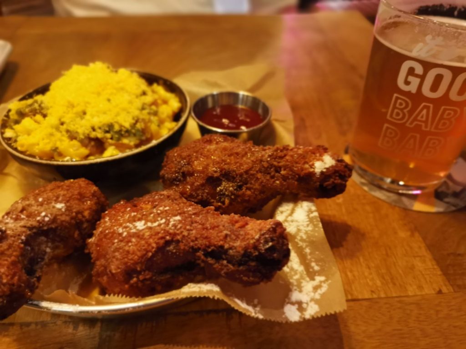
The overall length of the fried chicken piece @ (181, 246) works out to 4.3 inches.
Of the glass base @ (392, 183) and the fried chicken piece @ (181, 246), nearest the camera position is the fried chicken piece.
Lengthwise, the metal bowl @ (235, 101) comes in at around 2.5 inches.
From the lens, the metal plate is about 11.7 inches away.
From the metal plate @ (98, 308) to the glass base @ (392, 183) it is 8.8 inches.
